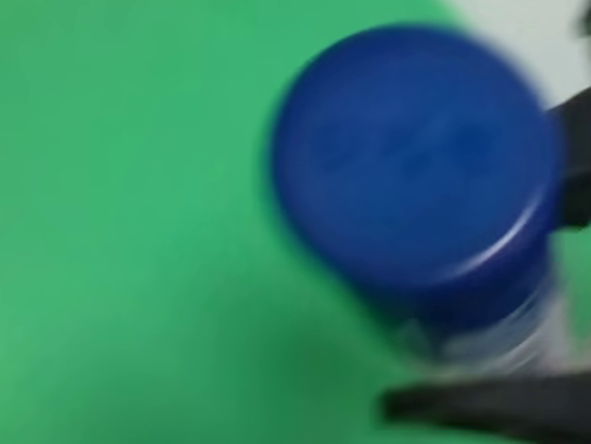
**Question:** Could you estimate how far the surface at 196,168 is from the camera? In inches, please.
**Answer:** 22.1 inches

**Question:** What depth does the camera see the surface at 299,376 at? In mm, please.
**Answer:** 551 millimeters

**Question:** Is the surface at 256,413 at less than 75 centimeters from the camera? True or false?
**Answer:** true

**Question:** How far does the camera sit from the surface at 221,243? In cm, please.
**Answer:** 55.3 centimeters

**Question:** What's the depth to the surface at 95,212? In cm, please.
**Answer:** 51.7 centimeters

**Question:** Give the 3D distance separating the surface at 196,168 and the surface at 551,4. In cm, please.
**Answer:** 31.7 centimeters

